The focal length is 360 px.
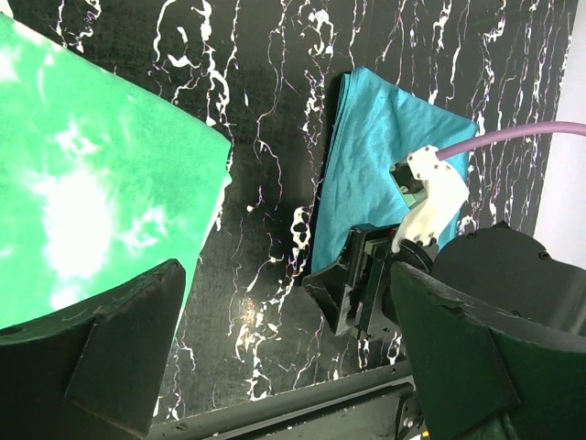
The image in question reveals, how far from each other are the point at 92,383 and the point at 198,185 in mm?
198

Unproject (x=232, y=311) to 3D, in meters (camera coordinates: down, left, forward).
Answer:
(0.082, 0.058, 0.334)

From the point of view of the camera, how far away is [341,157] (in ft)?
1.240

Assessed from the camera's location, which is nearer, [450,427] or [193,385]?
[450,427]

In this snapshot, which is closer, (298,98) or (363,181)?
(298,98)

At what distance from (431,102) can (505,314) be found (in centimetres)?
42.6

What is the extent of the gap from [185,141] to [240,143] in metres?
0.063

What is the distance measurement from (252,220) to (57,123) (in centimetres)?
16.8

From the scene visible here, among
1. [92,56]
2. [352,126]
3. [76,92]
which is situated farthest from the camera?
[352,126]

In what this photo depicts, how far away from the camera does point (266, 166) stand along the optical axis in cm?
33.2

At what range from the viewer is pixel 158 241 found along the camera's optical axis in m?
0.258

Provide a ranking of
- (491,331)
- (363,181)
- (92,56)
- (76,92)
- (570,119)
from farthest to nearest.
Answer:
(570,119) > (363,181) > (92,56) > (76,92) > (491,331)

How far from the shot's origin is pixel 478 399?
8.0 cm

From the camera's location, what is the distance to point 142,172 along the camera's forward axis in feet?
0.806

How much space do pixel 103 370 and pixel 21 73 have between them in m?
0.198

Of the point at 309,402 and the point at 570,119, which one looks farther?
the point at 570,119

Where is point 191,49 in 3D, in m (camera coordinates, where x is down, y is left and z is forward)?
(-0.136, 0.080, 0.278)

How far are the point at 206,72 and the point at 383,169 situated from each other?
0.222 metres

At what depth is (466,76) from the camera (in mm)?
489

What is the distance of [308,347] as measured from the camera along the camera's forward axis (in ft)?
1.297

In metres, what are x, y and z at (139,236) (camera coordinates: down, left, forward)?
(0.009, 0.109, 0.251)

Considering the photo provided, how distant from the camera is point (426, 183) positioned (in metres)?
0.253

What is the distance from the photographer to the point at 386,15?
0.388 meters
